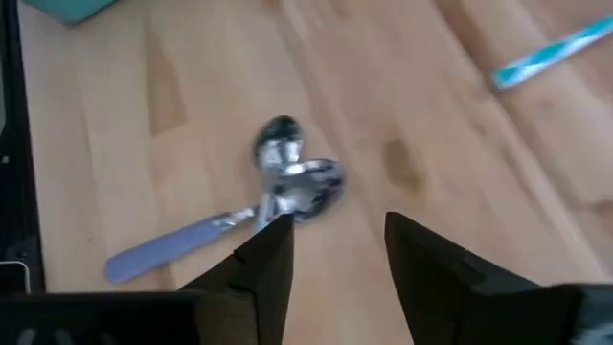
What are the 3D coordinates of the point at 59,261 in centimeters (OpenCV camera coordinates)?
(-17.6, 6.2, 21.5)

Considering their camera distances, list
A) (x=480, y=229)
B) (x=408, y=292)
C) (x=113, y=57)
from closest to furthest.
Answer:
(x=408, y=292) → (x=480, y=229) → (x=113, y=57)

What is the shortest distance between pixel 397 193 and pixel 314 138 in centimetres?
6.0

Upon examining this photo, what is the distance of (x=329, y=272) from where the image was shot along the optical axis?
0.574 feet

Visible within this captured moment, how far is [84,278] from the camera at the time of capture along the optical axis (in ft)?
0.68

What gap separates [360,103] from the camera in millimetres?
194

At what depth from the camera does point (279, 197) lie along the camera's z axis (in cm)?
18.3

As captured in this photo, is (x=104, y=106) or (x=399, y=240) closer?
(x=399, y=240)

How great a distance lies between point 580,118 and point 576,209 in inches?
1.97

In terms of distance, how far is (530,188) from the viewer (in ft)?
0.54

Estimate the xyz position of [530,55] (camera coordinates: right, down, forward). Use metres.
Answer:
(0.127, -0.068, 0.179)

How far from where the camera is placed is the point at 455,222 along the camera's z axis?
0.17m

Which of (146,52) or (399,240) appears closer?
(399,240)

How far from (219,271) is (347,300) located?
122mm

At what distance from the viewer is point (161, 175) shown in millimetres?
213

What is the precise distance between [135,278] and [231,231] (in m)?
0.07

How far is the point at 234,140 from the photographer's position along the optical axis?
0.21 m
